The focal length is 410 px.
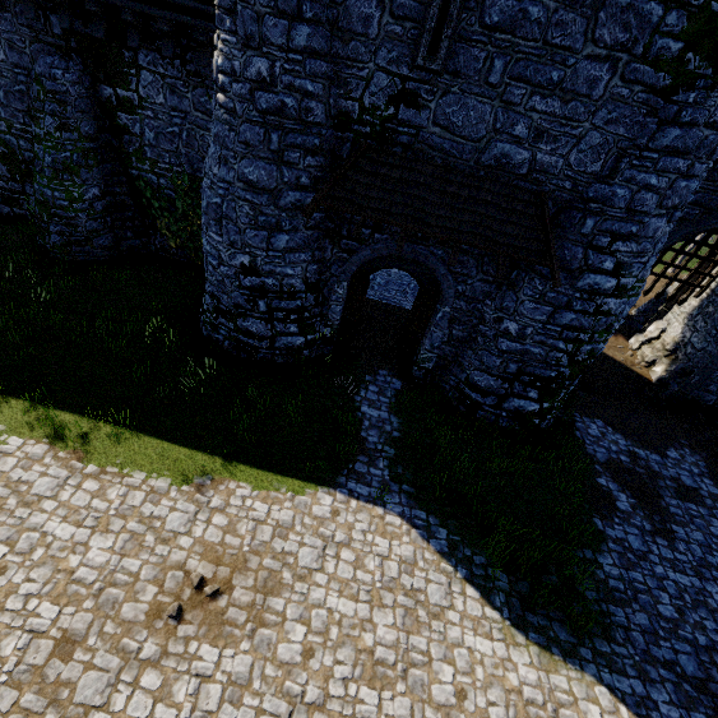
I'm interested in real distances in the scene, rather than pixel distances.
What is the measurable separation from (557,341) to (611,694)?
7.74m

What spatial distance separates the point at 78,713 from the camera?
18.5ft

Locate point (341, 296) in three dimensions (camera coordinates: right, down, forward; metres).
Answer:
(-0.57, -1.81, 12.07)

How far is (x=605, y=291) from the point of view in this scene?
10.5 meters

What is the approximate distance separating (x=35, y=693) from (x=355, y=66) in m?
12.5

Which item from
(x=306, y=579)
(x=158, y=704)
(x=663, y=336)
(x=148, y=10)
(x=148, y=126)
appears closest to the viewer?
(x=158, y=704)

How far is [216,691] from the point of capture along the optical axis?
20.4ft

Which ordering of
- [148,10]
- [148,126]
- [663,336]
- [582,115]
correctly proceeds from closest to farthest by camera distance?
[582,115] → [148,10] → [148,126] → [663,336]

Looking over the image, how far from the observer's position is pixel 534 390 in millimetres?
12444

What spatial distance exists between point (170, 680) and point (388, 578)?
13.8 feet

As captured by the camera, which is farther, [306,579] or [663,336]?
[663,336]

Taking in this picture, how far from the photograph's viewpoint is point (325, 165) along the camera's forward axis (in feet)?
32.8

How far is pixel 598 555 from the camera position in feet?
33.9

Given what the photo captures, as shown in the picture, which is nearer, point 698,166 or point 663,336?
point 698,166

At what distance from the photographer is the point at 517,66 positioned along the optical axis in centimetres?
854

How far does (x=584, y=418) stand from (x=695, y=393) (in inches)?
236

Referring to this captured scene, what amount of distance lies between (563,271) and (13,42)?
671 inches

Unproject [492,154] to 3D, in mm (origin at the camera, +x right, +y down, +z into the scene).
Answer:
(2987, -4585, 9540)

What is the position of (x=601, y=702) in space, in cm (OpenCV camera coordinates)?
(447, 637, 757)

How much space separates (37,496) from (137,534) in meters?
2.17

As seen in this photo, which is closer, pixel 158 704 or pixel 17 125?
pixel 158 704

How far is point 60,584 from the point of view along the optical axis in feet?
22.1

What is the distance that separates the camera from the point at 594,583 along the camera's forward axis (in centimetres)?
973
